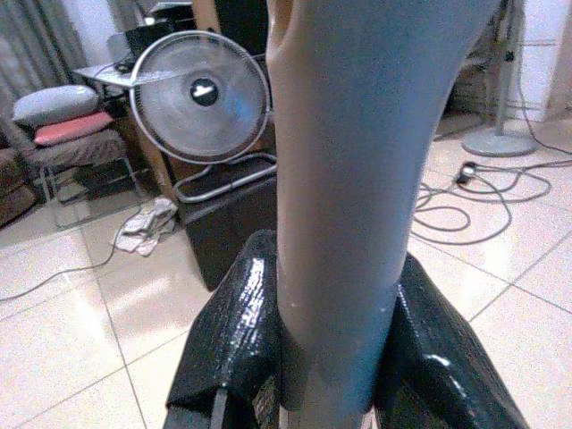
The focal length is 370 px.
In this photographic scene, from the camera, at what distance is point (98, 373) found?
3.273ft

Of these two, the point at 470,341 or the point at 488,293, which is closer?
the point at 470,341

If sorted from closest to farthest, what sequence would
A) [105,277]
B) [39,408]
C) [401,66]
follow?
[401,66] < [39,408] < [105,277]

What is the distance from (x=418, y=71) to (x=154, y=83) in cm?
116.9

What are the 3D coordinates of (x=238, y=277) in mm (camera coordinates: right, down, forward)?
(-9, 11, 66)

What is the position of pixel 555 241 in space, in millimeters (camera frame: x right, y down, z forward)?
(873, 83, 1189)

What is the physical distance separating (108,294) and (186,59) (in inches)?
32.81

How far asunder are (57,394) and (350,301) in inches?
47.00

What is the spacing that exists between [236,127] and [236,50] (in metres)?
0.248

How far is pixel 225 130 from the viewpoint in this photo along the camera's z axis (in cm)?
115.4

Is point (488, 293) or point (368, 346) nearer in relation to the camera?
point (368, 346)

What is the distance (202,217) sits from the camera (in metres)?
1.096

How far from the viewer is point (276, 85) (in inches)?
2.18

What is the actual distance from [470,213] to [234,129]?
36.76 inches

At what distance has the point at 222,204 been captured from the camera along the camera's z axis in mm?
1133

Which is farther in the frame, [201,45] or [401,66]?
[201,45]

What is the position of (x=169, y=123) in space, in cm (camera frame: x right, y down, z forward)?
(-36.3, -27.9, 109.1)

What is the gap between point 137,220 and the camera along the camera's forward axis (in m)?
1.527

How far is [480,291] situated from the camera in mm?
1057

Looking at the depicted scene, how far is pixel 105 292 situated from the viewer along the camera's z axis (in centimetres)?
127.4

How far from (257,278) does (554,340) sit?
1.117 m

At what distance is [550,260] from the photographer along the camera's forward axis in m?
1.123

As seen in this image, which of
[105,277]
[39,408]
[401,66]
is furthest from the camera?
[105,277]
